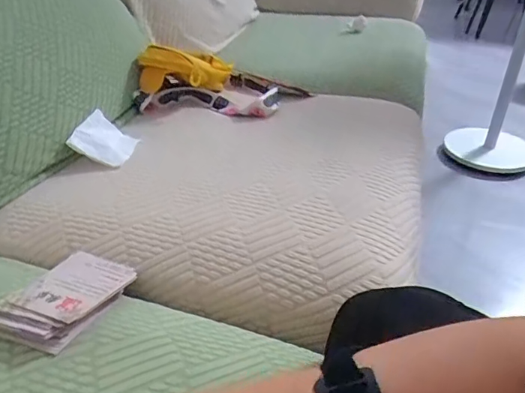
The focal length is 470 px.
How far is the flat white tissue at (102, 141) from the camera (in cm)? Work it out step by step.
Edges: (79, 124), (126, 160)
Physical span ~ 8.9 cm
Span in pixels = sqrt((126 - 79)**2 + (160 - 124)**2) = 59 px
Depth = focal length * physical span / span in pixels = 470 * 8.9 / 59 = 70.9 cm
